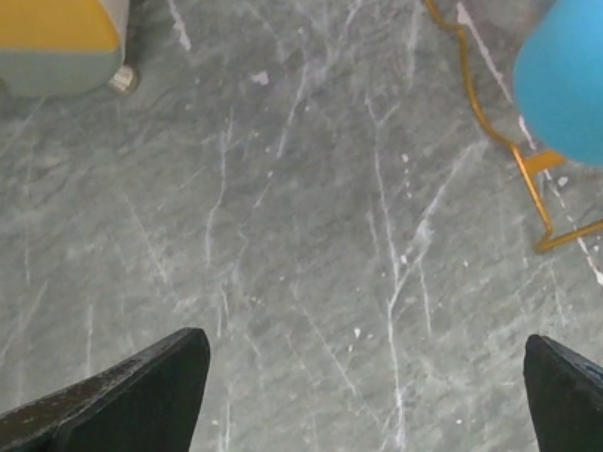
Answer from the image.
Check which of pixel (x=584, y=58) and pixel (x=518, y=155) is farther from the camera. Pixel (x=518, y=155)
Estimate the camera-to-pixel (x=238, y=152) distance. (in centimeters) 48.2 centimeters
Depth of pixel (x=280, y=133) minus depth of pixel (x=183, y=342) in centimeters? 34.4 centimeters
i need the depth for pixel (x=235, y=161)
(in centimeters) 48.1 centimeters
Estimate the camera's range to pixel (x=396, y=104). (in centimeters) 47.9 centimeters
